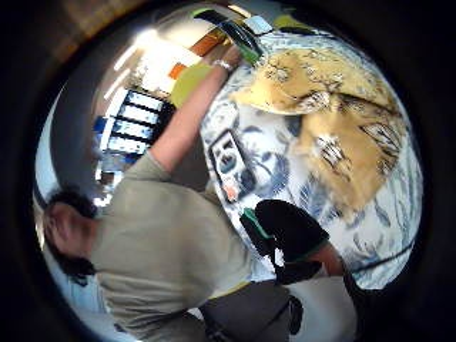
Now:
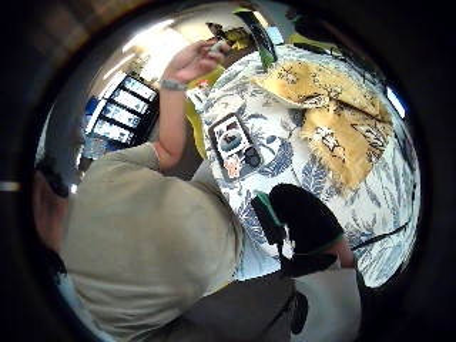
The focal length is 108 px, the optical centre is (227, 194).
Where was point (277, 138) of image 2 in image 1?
[272, 155]
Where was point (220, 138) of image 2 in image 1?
[218, 159]
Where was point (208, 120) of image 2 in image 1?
[207, 138]
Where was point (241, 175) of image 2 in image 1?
[239, 198]
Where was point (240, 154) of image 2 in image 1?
[236, 177]
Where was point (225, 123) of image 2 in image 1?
[221, 141]
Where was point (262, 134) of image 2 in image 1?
[258, 151]
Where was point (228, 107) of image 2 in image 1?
[224, 121]
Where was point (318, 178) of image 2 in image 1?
[317, 200]
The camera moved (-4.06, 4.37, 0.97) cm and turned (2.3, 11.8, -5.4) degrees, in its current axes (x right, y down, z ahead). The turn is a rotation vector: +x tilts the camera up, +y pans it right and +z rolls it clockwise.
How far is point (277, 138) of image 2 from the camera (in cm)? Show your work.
Same point in image 1: (272, 155)
Lens distortion: too large to triangulate
Estimated depth ≈ 15.5 cm
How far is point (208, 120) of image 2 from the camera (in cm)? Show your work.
Same point in image 1: (207, 138)
Lens distortion: too large to triangulate
Estimated depth ≈ 22.8 cm
